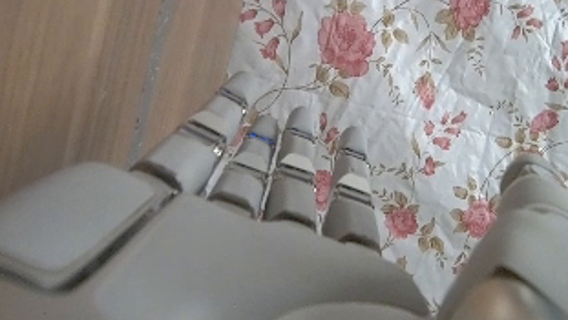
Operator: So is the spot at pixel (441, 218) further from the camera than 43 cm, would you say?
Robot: yes
